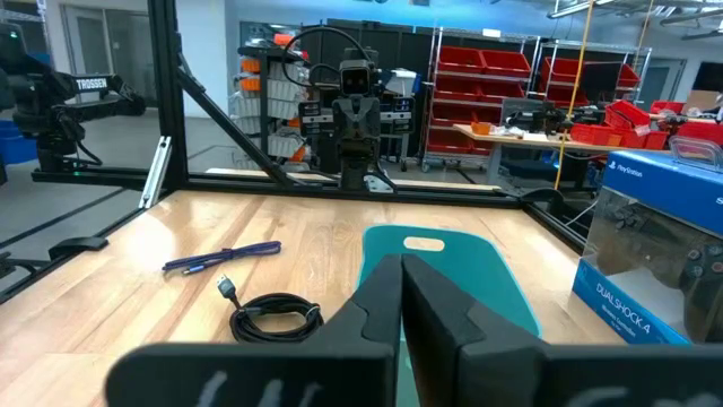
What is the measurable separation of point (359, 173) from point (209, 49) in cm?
469.0

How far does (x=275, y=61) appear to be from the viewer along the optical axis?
102.53 inches

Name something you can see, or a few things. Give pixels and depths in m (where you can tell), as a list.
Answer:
- empty teal bin [453,271]
- round black coil [277,314]: 0.375 m

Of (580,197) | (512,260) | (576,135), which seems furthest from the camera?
(580,197)

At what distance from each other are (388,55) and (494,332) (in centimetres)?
450.8

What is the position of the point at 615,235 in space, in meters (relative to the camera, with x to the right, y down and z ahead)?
(0.281, 0.033, 0.406)

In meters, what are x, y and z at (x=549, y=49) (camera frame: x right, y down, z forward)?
(2.024, -1.699, 3.946)

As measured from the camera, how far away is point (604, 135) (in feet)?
8.188

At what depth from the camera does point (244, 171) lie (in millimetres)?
845

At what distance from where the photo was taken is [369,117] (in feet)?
1.851

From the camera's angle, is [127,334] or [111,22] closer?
[127,334]

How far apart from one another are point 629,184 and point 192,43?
5220 millimetres

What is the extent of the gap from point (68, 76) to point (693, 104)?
4.212 meters

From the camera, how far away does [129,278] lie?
420 millimetres

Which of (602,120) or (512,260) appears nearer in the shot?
(512,260)

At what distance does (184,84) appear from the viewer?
67.2cm

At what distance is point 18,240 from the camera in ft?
7.348

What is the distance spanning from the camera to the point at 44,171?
0.721 metres
